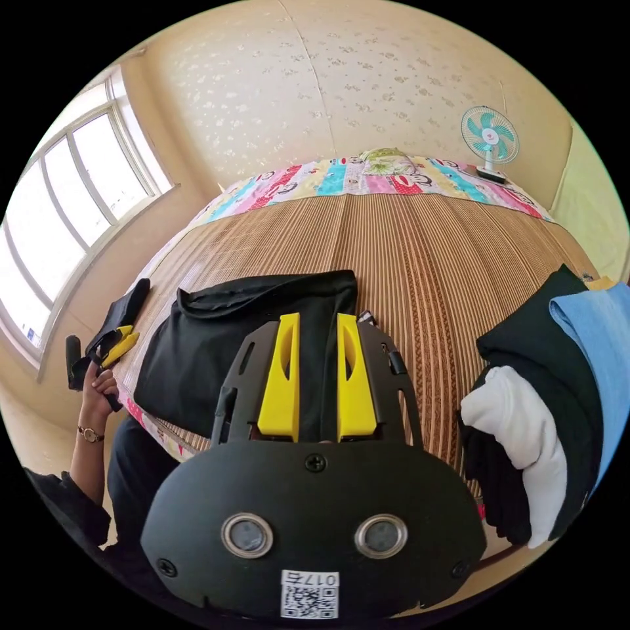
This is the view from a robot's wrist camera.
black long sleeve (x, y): column 197, row 354
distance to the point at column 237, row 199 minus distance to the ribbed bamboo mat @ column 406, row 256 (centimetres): 59
